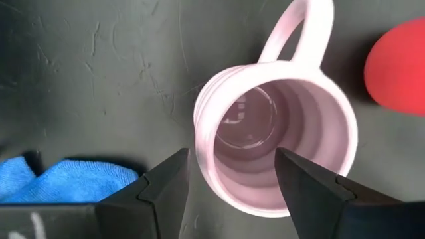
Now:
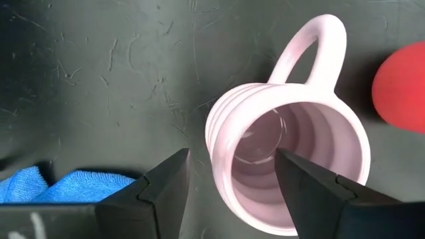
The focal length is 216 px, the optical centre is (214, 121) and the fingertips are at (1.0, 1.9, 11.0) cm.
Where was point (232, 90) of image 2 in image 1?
[221, 73]
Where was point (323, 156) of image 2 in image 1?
[311, 140]
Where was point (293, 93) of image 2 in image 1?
[277, 69]
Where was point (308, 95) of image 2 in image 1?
[293, 72]
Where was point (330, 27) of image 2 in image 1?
[316, 1]
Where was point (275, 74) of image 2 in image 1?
[264, 55]
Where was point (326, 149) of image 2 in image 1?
[314, 133]
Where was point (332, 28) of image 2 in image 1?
[318, 1]
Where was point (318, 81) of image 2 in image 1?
[304, 58]
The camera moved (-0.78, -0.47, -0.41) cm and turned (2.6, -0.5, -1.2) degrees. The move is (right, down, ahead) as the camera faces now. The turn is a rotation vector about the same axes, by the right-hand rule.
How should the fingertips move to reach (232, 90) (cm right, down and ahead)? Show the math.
Same point in image 1: (221, 73)
Lens distortion: small
Without the rotation = (221, 73) rotated by (-2.6, 0.5, 1.2) degrees = (224, 83)
Shift in x = 224 - 232 = -8 px, too small to triangulate
Depth by eye ≈ 18.3 cm
Right of the camera = (x - centre x) × depth / focal length = (232 - 214) × 18.3 / 216 = 1.5 cm
Down from the camera = (y - centre y) × depth / focal length = (90 - 121) × 18.3 / 216 = -2.6 cm
From the fingertips = (right, down, depth) - fingertips = (1.5, -2.6, 18.3) - (1.0, 1.9, 11.0) = (0.5, -4.5, 7.3) cm
Would the fingertips close on that exact spot? no
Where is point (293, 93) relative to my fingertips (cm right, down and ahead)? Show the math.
Same point in image 1: (277, 69)
Lens distortion: small
Without the rotation = (277, 69) rotated by (-2.6, 0.5, 1.2) degrees = (279, 80)
Shift in x = 279 - 293 = -14 px
Pixels from centre = 279 - 214 = 65 px
Depth = (focal length × move right - pixels from centre × move ahead) / shift = (216 × (-0.78) - 65 × (-0.41)) / (-14) = (-168.48 - (-26.65)) / (-14) = -141.83 / (-14) = 10.1 cm
Right of the camera = (x - centre x) × depth / focal length = (293 - 214) × 10.1 / 216 = 3.7 cm
Down from the camera = (y - centre y) × depth / focal length = (93 - 121) × 10.1 / 216 = -1.3 cm
From the fingertips = (right, down, depth) - fingertips = (3.7, -1.3, 10.1) - (1.0, 1.9, 11.0) = (2.7, -3.2, -0.9) cm
Would the fingertips close on that exact spot? no
